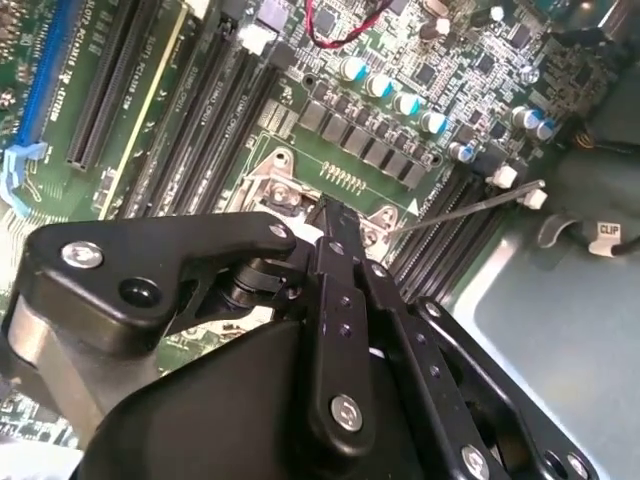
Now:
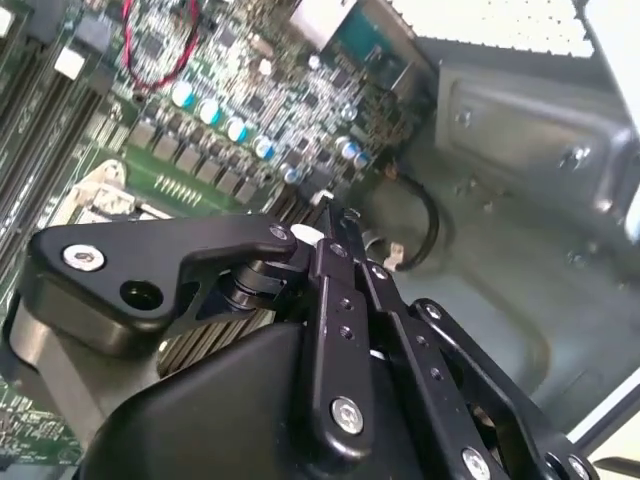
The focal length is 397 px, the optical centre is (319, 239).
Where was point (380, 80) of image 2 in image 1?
[570, 29]
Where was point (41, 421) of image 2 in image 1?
hidden
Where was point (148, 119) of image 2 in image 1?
[317, 102]
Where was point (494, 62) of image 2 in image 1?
out of view
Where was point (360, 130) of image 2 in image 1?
[541, 96]
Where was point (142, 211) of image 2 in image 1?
[309, 200]
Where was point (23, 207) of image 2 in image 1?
[201, 202]
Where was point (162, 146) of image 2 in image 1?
[331, 128]
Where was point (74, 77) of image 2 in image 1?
[258, 55]
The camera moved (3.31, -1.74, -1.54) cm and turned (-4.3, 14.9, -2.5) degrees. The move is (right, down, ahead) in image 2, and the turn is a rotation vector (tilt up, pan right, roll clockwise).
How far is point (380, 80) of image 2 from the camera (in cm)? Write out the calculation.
Same point in image 1: (570, 29)
Lens distortion: small
Corrected for the turn = (570, 29) rotated by (4.3, -14.9, 2.5) degrees = (458, 26)
Parallax in x = 458 - 380 = 78 px
Pixels from centre = 458 - 319 = 139 px
Depth = (focal length * move right - pixels from centre * move ahead) / parallax = (397 * 3.31 - 139 * (-1.54)) / 78 = (1314.07 - (-214.06)) / 78 = 1528.13 / 78 = 19.6 cm
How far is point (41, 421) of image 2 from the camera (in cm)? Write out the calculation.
Same point in image 1: hidden, so can't triangulate
Depth by eye ~ 21.9 cm
